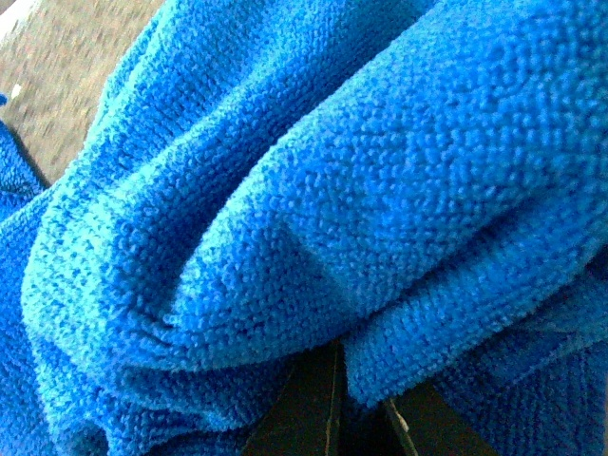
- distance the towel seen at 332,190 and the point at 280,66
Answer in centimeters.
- 3.6 centimetres
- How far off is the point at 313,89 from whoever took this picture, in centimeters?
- 7.8 centimetres
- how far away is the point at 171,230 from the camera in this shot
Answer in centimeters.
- 6.5 centimetres
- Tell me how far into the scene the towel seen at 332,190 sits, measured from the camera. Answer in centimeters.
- 5.8 centimetres
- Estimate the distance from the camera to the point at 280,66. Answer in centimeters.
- 7.9 centimetres
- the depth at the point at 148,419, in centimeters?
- 6.8 centimetres
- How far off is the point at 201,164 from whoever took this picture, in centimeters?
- 6.9 centimetres
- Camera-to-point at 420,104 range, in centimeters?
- 5.7 centimetres
